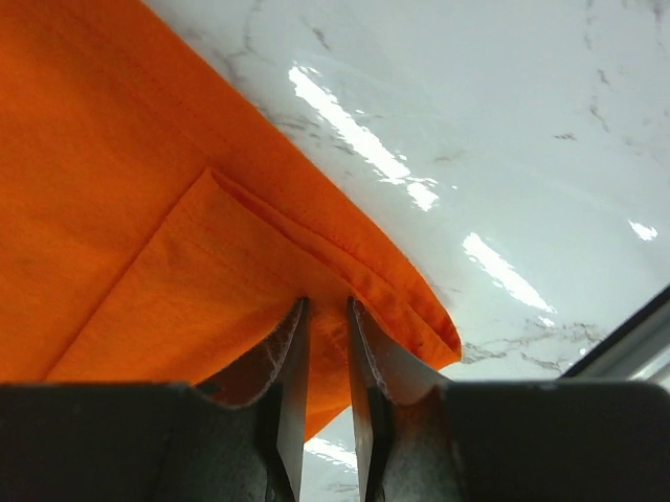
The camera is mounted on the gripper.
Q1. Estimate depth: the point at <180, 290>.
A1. 136 mm

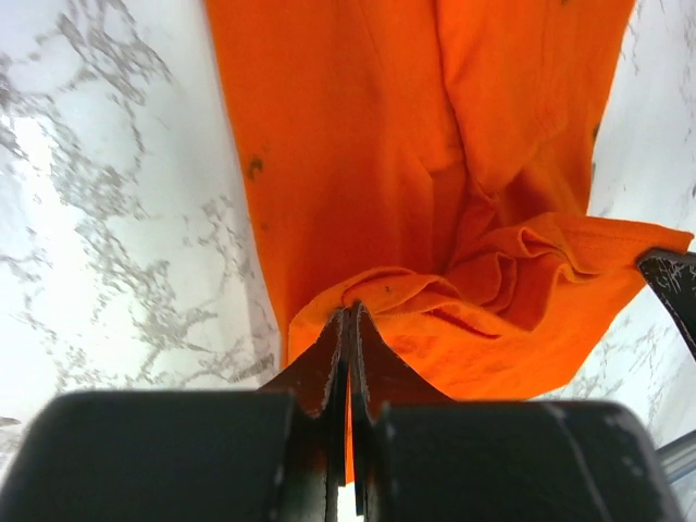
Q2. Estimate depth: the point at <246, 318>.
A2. 210 mm

